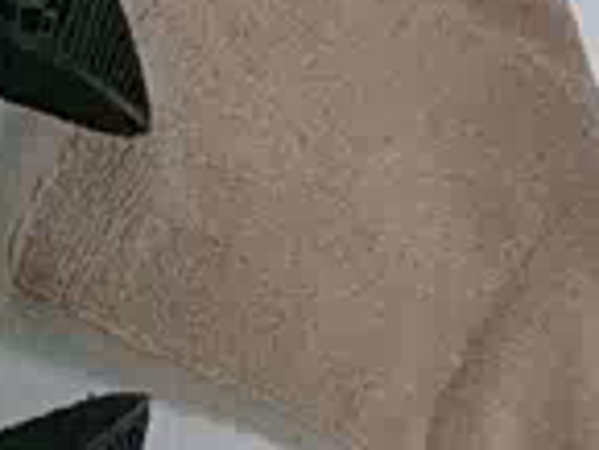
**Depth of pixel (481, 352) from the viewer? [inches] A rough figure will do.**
In this image, the depth of pixel (481, 352) is roughly 14 in.

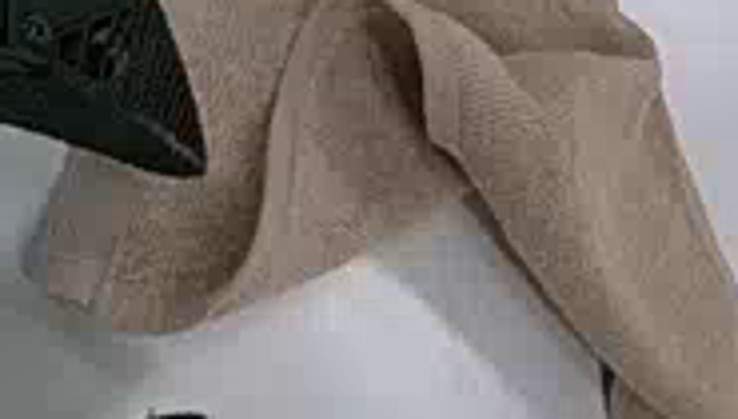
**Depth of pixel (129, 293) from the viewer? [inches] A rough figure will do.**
In this image, the depth of pixel (129, 293) is roughly 8 in.

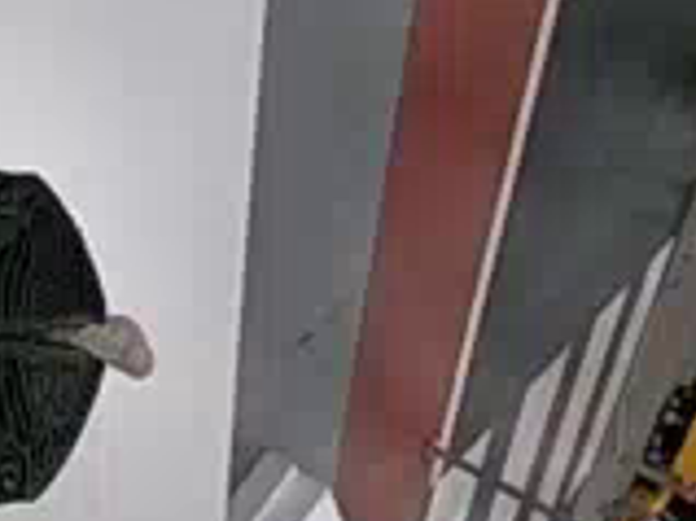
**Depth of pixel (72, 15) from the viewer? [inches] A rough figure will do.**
In this image, the depth of pixel (72, 15) is roughly 18 in.

